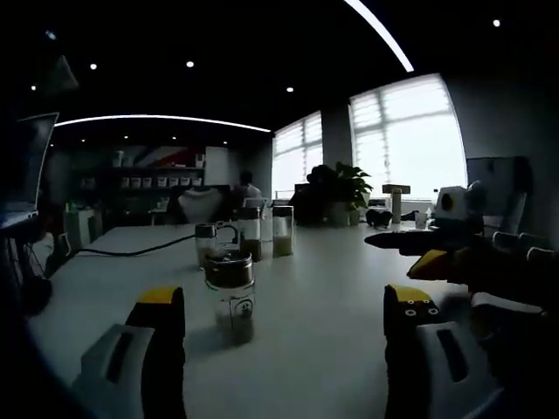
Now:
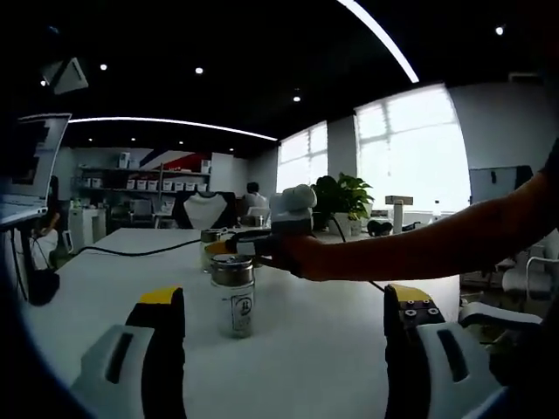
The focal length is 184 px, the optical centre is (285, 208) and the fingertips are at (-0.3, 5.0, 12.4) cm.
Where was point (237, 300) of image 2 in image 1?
[236, 303]
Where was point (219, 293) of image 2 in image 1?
[218, 294]
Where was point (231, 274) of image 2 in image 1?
[230, 274]
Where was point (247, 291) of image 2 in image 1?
[247, 293]
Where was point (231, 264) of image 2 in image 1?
[228, 261]
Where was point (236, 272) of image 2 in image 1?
[235, 272]
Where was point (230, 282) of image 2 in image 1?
[228, 283]
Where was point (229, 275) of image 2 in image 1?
[227, 275]
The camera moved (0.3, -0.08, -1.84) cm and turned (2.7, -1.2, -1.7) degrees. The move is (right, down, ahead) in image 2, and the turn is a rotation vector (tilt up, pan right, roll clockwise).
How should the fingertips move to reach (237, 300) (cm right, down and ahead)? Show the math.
In image 1: (236, 303)
Lens distortion: significant, but it mostly cancels in the depth
Corrected for the turn = (236, 303) rotated by (-2.7, 1.2, 1.7) degrees = (236, 312)
Parallax in y = 312 − 300 = 12 px
Pixels from centre = 312 − 208 = 104 px
Depth = (focal length × move down − pixels from centre × move ahead) ÷ parallax = (184 × (-0.08) − 104 × (-1.84)) ÷ 12 = (-14.72 − (-191.36)) ÷ 12 = 176.64 ÷ 12 = 14.7 cm
Right of the camera ≈ -4.4 cm
Down from the camera ≈ 8.3 cm
Offset = (right, down, depth) − fingertips = (-4.4, 8.3, 14.7) − (-0.3, 5.0, 12.4) = (-4.1, 3.3, 2.3) cm
Is that point where the fingertips would close? no
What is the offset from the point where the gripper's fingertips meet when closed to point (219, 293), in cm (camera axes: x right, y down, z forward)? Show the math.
In image 1: (218, 294)
Lens distortion: too large to triangulate
Depth by eye ≈ 15.6 cm
Right of the camera ≈ -6.4 cm
Down from the camera ≈ 8.2 cm
Offset = (right, down, depth) − fingertips = (-6.4, 8.2, 15.6) − (-0.3, 5.0, 12.4) = (-6.1, 3.2, 3.2) cm
Is that point where the fingertips would close? no
